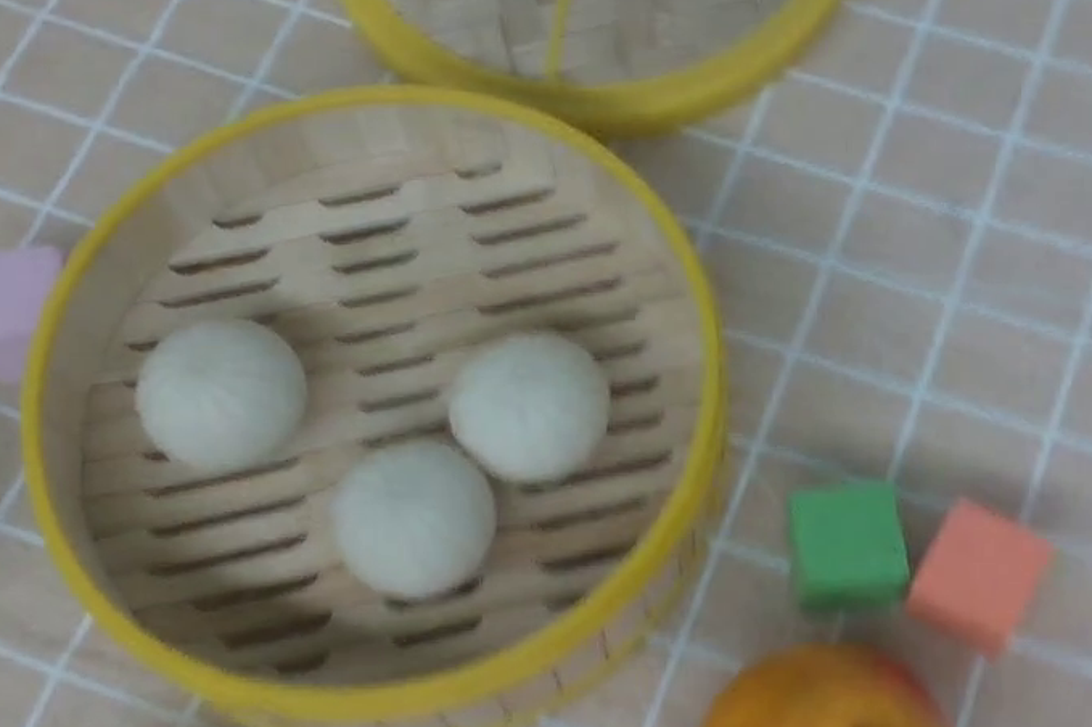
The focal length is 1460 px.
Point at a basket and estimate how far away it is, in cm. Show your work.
Position in the image: (372, 698)
Opposite edges: (21, 400), (725, 437)
Apparent size = sqrt((725 - 21)^2 + (437 - 400)^2) = 705 px
Real size: about 22.5 cm
Depth = focal length * real size / apparent size = 1460 * 22.5 / 705 = 46.6 cm
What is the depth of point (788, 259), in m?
0.553
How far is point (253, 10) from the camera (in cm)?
60.5
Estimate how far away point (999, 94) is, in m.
0.578
